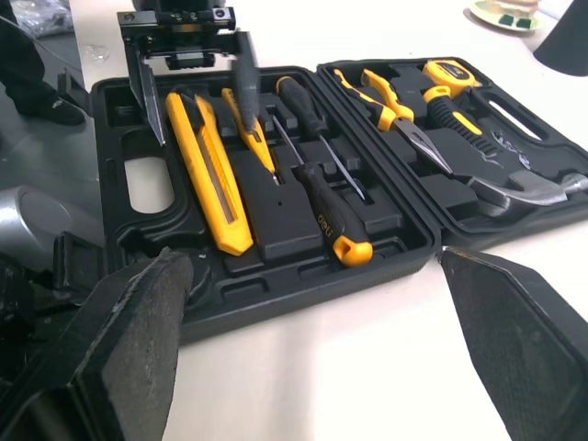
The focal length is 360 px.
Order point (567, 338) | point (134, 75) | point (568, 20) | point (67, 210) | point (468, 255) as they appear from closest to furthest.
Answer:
point (567, 338), point (468, 255), point (134, 75), point (67, 210), point (568, 20)

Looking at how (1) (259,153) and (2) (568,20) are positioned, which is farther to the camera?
(2) (568,20)

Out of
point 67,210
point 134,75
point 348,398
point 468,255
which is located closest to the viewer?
point 468,255

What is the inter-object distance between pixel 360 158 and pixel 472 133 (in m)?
0.108

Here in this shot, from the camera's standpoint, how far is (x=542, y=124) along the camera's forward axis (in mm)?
326

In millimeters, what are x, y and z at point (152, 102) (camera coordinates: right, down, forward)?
(-93, -79, 236)

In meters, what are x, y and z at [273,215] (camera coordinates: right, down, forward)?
(-0.013, -0.003, 0.217)

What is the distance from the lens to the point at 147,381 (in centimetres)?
6.7

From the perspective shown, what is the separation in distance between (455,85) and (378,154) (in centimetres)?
15.7

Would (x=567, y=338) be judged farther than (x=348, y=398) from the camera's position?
No

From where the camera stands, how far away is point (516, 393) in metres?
0.069

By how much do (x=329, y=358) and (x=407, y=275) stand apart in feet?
0.225

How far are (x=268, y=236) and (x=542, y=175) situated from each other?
0.742ft

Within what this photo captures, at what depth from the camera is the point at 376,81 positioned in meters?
0.341

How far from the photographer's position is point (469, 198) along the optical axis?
24.2 cm

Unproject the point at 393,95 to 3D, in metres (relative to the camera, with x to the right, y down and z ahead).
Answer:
(0.090, -0.114, 0.323)

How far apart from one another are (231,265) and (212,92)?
0.577 ft

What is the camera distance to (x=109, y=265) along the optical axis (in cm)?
16.6

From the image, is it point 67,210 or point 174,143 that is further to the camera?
point 67,210

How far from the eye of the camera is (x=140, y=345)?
0.064m

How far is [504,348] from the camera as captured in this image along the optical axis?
0.238ft

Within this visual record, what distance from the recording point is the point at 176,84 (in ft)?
0.947

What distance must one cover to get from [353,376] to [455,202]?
0.440ft
